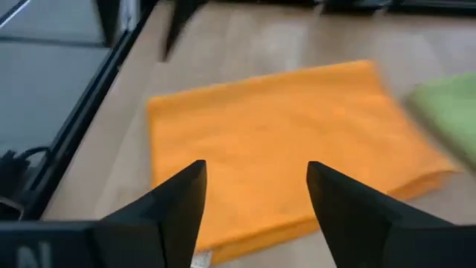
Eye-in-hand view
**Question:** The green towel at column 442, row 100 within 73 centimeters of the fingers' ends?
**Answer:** Yes

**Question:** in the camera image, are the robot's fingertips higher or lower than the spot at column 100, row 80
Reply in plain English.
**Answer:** In the camera image, the robot's fingertips appear lower than the spot at column 100, row 80.

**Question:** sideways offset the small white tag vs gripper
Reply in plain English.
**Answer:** The side-to-side move that centers the gripper on the small white tag is 4 centimeters left.

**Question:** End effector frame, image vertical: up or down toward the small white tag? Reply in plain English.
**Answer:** Aiming the end effector at the small white tag requires, in the camera image, a move down.

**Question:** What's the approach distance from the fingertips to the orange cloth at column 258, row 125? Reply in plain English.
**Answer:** The fingertips would draw level with the orange cloth after a forward move of 18 centimeters.

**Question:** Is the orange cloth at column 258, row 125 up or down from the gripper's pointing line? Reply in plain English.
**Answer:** In gripper coordinates, pointing straight at the orange cloth at column 258, row 125 requires the gripper to move down.

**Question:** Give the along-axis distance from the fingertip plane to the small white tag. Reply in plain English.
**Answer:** The fingertips would draw level with the small white tag after a forward move of 6 centimeters.

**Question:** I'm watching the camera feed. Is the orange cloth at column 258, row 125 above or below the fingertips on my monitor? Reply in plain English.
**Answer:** The orange cloth at column 258, row 125 appears above the fingertips in the image.

